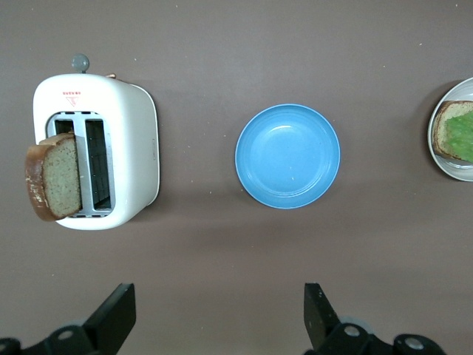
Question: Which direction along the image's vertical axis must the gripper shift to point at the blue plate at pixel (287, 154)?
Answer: Up

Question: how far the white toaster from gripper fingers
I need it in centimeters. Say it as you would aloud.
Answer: Thirty centimetres

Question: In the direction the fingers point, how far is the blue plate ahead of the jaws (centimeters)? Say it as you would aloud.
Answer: Forty centimetres

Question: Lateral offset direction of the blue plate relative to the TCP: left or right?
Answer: Right

